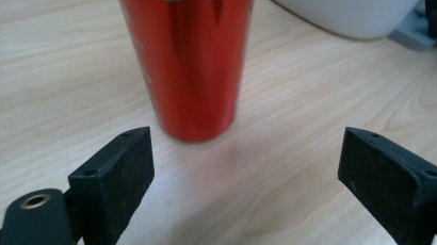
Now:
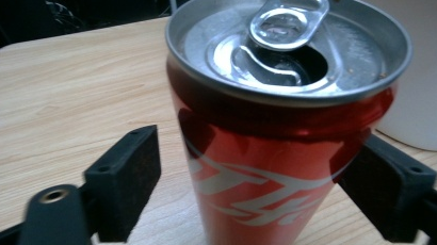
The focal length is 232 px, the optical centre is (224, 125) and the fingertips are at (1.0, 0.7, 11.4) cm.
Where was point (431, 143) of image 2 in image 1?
[366, 30]
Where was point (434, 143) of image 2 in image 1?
[370, 30]
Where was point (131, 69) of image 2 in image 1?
out of view
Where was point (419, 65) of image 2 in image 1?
out of view
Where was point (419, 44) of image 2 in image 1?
out of view
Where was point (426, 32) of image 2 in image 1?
out of view
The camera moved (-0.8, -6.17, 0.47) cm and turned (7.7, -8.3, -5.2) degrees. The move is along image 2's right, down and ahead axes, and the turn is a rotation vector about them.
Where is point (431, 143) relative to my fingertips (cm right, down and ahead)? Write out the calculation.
In image 1: (366, 30)
Lens distortion: small
Without the rotation = (366, 30) rotated by (-7.7, 8.3, 5.2) degrees = (417, 72)
Parallax in y = 72 − 143 = -71 px
Pixels from centre = 72 − 125 = -53 px
Depth = (focal length × move down − pixels from centre × move ahead) / parallax = (232 × (-6.17) − (-53) × 0.47) / (-71) = (-1431.44 − (-24.91)) / (-71) = -1406.53 / (-71) = 19.8 cm
Right of the camera ≈ 17.9 cm
Down from the camera ≈ 1.5 cm
Offset = (right, down, depth) − fingertips = (17.9, 1.5, 19.8) − (1.0, 0.7, 11.4) = (16.9, 0.8, 8.4) cm
Between the fingers? no
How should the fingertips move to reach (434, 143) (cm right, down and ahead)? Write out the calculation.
In image 1: (370, 30)
Lens distortion: small
Without the rotation = (370, 30) rotated by (-7.7, 8.3, 5.2) degrees = (421, 72)
Parallax in y = 72 − 143 = -71 px
Pixels from centre = 72 − 125 = -53 px
Depth = (focal length × move down − pixels from centre × move ahead) / parallax = (232 × (-6.17) − (-53) × 0.47) / (-71) = (-1431.44 − (-24.91)) / (-71) = -1406.53 / (-71) = 19.8 cm
Right of the camera ≈ 18.1 cm
Down from the camera ≈ 1.5 cm
Offset = (right, down, depth) − fingertips = (18.1, 1.5, 19.8) − (1.0, 0.7, 11.4) = (17.1, 0.8, 8.4) cm
Between the fingers? no
